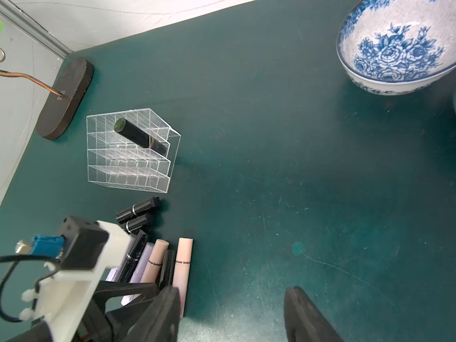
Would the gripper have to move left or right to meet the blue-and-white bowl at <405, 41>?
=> Right.
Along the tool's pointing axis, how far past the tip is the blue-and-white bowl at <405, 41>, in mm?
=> 212mm.
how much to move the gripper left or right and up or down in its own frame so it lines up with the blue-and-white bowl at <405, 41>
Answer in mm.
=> Right: 197mm / up: 114mm.
